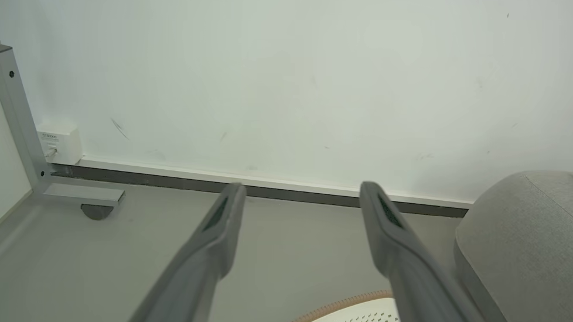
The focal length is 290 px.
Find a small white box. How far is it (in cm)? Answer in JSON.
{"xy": [59, 143], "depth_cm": 68.0}
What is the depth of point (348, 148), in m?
0.793
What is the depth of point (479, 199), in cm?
65.4
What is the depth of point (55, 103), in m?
0.672
